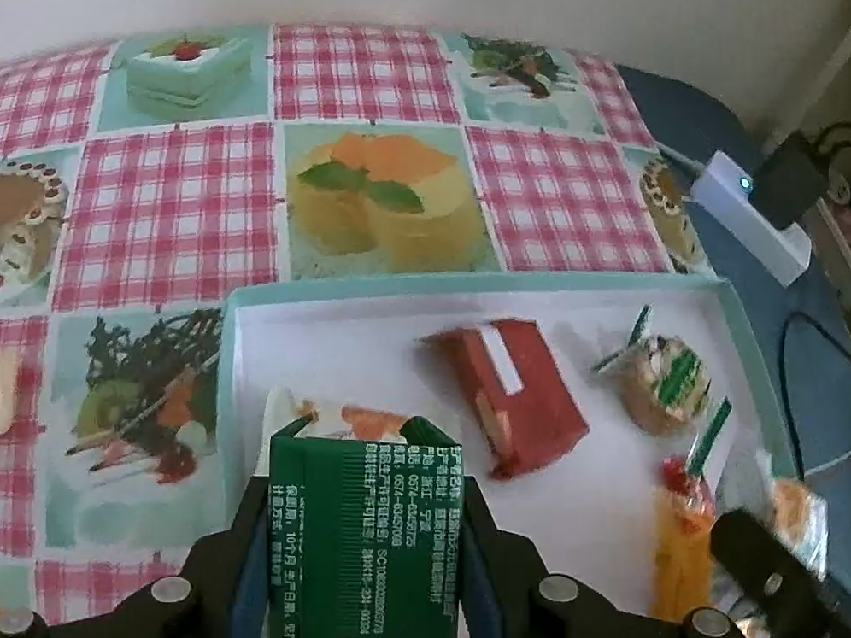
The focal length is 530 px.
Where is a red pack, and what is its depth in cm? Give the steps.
Location: (519, 393)
Edge pixels: (478, 326), (548, 466)
Size in the image = √((548 - 478)² + (466 - 326)²) = 157 px
Real size ≈ 6.7 cm
Distance = focal length × real size / size in the image = 530 × 6.7 / 157 = 22.6 cm
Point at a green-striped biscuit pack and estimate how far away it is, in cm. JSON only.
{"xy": [658, 382], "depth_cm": 23.1}
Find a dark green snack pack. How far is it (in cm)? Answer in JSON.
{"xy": [366, 574], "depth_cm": 9.5}
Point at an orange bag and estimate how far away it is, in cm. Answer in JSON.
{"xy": [681, 539], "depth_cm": 19.6}
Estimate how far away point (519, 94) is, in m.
0.330
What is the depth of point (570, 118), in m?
0.331
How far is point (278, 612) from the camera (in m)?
0.095
